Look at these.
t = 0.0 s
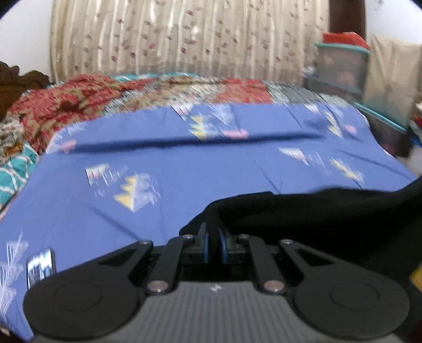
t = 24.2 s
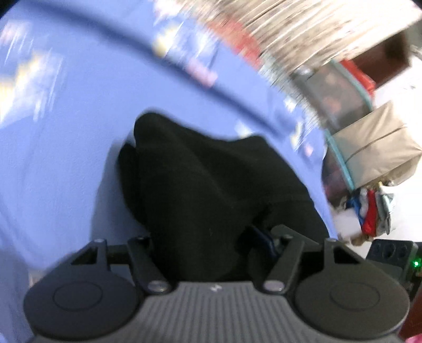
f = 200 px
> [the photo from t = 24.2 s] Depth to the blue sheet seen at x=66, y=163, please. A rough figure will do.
6 inches
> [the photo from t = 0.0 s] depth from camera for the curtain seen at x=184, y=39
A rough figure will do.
41 inches
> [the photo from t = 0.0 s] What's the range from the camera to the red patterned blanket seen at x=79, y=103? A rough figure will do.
27 inches
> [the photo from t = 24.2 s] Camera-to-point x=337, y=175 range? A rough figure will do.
33 inches
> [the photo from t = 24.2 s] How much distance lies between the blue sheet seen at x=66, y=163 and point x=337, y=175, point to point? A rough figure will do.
40 inches
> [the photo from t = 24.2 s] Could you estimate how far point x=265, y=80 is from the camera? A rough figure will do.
23 inches
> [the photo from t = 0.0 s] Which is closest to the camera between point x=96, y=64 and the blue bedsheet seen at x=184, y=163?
The blue bedsheet seen at x=184, y=163
